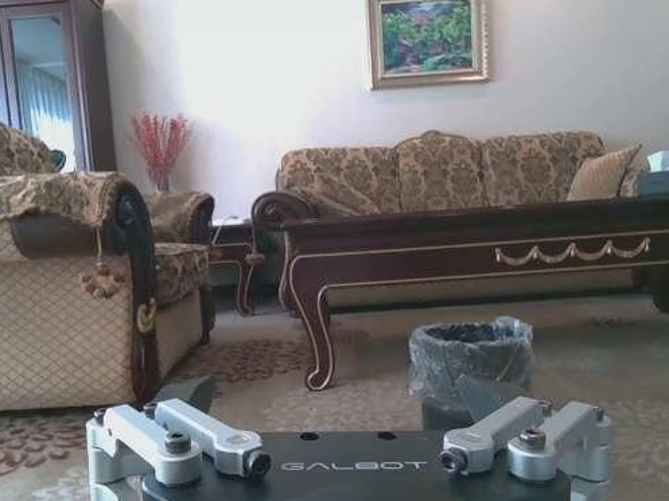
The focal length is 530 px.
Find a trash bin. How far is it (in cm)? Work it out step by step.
Location: (482, 350)
Opposite edges: (410, 380), (531, 366)
Apparent size = √((531 - 410)² + (380 - 366)²) = 122 px
Physical size ≈ 22.5 cm
Distance = focal length · physical size / apparent size = 530 · 22.5 / 122 = 97.7 cm
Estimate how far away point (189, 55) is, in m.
3.499
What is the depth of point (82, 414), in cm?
140.5
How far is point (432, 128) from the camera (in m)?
3.523
